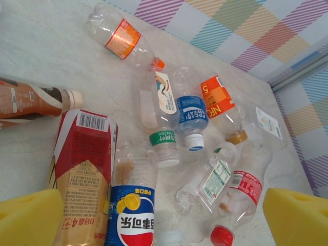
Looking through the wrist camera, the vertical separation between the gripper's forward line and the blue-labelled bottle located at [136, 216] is 0.107 m down.
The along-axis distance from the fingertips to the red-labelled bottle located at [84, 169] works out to 0.090 m.
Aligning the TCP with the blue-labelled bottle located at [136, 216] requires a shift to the left.
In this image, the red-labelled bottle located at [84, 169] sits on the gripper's left.
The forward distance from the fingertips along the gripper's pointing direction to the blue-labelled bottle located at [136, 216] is 0.078 m.
